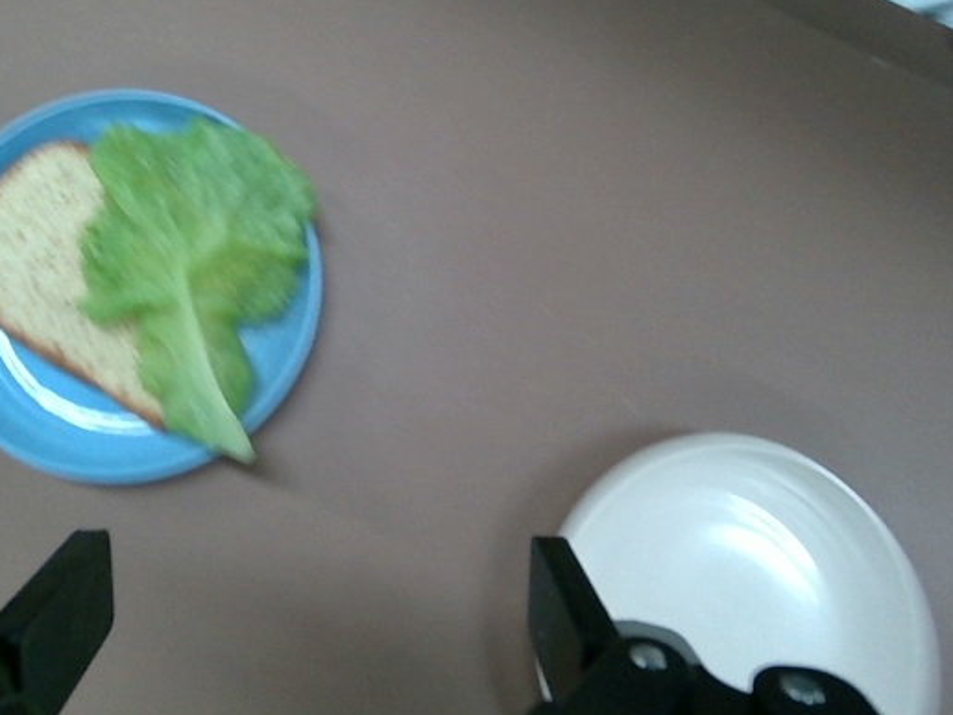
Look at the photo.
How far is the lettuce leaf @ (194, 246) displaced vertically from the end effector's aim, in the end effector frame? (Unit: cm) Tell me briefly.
Approximately 6.0 cm up.

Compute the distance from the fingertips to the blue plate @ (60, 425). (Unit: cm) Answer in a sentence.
It's 23.9 cm.

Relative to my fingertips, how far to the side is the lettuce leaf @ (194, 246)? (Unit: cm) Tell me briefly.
Something like 7.3 cm to the left.

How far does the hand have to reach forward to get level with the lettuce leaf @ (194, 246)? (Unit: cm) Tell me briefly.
Around 18.7 cm forward.

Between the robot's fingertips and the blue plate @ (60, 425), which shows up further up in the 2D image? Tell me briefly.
The blue plate @ (60, 425) is further up in the 2D image.

